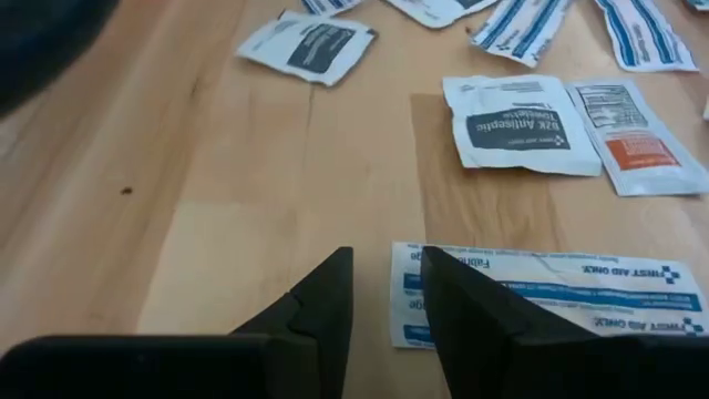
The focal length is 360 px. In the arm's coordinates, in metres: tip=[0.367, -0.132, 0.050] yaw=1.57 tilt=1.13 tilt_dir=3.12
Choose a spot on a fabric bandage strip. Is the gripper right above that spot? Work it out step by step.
Fabric bandage strip: at (554, 298)
Spot straight below the gripper: (388, 273)
Gap right in the image ~ 0.049 m
Gap up in the image ~ -0.009 m
Image right, in the arm's axes = (cos(yaw), sin(yaw)) = (cos(1.57), sin(1.57)) = (0.001, 1.000)
Image up, in the arm's axes = (-sin(yaw), cos(yaw)) = (-1.000, 0.001)
Move = gap right * image right + gap up * image up = 0.049 * (0.001, 1.000) + (-0.009) * (-1.000, 0.001) = (0.009, 0.049) m
Goal = tip + move = (0.367, -0.132) + (0.009, 0.049) = (0.376, -0.083) m
Length of the move = sqrt(0.009**2 + 0.049**2) = 0.050 m
Lined up (within 0.02 m)? 0.050 >= 0.02, so no
